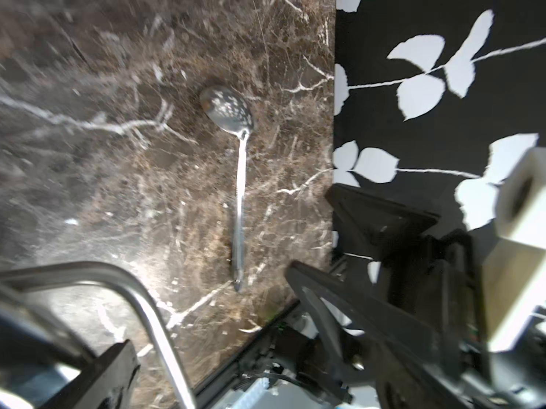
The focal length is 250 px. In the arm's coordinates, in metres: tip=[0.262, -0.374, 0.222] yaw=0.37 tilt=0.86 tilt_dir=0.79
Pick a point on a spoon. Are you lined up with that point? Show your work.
Spoon: at (225, 106)
Where the gripper would land if lowered straight down: (95, 244)
Error right in the picture ~ 0.152 m
Error up in the picture ~ 0.141 m
Picture right, in the arm's axes = (cos(yaw), sin(yaw)) = (cos(0.37), sin(0.37)) = (0.932, 0.362)
Picture up, in the arm's axes = (-sin(yaw), cos(yaw)) = (-0.362, 0.932)
Move = error right * picture right + error up * picture up = 0.152 * (0.932, 0.362) + 0.141 * (-0.362, 0.932) = (0.091, 0.186) m
New position = tip + move = (0.262, -0.374) + (0.091, 0.186) = (0.353, -0.188) m
Distance to move = sqrt(0.091**2 + 0.186**2) = 0.207 m
Lined up (within 0.02 m)? 0.207 >= 0.02, so no
